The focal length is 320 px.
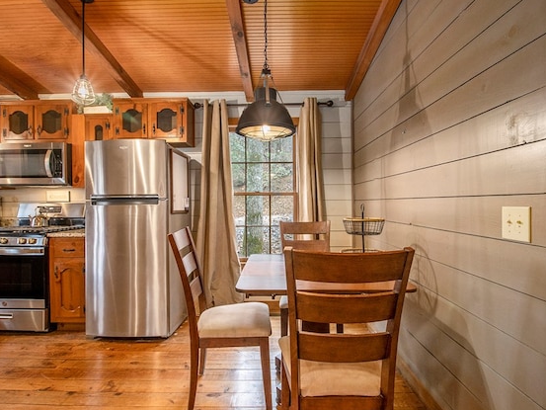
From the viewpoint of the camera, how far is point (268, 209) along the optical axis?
12.4 feet

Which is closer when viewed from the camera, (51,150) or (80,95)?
(80,95)

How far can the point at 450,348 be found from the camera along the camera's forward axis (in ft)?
5.41

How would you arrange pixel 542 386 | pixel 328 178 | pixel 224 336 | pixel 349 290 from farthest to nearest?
1. pixel 328 178
2. pixel 224 336
3. pixel 349 290
4. pixel 542 386

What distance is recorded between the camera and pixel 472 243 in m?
1.44

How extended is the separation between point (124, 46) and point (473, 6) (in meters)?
2.68

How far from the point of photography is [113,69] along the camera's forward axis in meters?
3.01

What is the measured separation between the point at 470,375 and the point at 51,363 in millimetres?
2795

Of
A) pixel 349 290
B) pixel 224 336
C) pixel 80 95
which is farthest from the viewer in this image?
pixel 80 95

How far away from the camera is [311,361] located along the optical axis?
1.25m

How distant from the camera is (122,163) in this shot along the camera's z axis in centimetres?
277

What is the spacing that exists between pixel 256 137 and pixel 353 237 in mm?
1748

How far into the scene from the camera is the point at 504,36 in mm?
1228

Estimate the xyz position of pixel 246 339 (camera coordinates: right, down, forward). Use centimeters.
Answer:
(-15, 76, 183)

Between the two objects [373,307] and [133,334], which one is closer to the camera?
[373,307]

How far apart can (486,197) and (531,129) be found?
330 mm

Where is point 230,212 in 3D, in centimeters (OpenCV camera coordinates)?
(-47, 9, 351)

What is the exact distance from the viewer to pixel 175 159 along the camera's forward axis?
3.07 meters

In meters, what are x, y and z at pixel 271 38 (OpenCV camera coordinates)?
(-0.02, -1.44, 2.76)

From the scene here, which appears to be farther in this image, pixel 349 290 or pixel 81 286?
pixel 81 286

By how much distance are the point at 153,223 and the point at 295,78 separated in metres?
2.10

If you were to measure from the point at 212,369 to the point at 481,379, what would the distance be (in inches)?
66.6

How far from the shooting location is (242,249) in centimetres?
378
